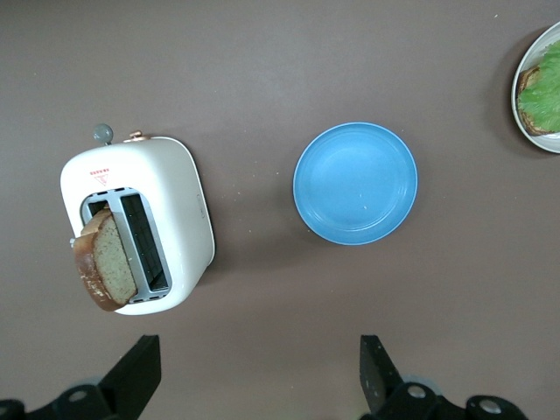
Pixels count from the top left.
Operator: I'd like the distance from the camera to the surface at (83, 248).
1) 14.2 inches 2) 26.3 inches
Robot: 1) 14.2 inches
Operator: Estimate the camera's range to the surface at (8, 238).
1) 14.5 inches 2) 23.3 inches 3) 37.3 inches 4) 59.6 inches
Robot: 2) 23.3 inches
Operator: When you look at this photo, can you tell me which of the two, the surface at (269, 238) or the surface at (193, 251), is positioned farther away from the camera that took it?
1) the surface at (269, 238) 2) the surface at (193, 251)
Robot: 1) the surface at (269, 238)
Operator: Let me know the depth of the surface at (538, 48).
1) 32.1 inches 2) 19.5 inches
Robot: 2) 19.5 inches
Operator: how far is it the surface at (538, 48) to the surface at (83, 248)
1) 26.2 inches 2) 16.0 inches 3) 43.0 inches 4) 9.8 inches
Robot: 1) 26.2 inches
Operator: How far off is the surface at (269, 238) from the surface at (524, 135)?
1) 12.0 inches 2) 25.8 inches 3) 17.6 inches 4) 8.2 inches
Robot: 3) 17.6 inches
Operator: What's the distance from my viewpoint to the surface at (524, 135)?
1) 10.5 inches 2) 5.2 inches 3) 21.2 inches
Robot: 3) 21.2 inches
